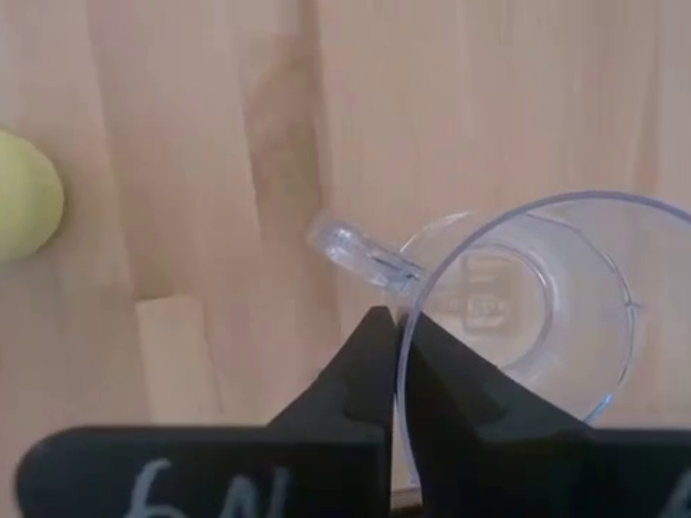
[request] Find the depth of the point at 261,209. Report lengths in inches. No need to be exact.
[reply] 13 inches, roughly.
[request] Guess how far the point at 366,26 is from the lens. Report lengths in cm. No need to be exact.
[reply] It's about 18 centimeters away.
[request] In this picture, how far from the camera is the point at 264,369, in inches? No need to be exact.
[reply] Depth: 13 inches.
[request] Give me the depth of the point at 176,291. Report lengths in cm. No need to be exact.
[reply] It's about 33 centimeters away.
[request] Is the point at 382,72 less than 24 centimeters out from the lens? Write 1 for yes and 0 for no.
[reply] 1
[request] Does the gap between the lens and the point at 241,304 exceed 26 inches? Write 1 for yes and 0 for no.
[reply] 0
